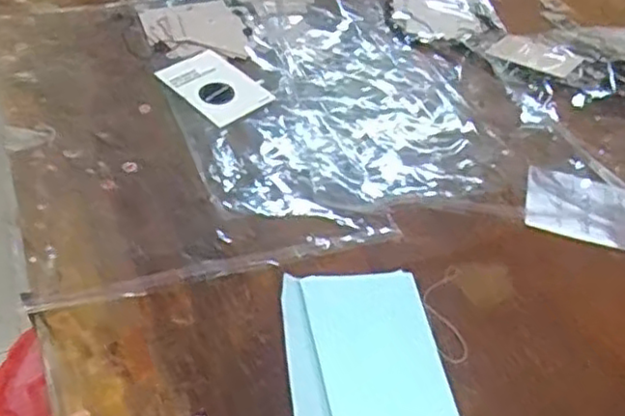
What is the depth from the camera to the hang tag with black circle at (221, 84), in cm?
59.5
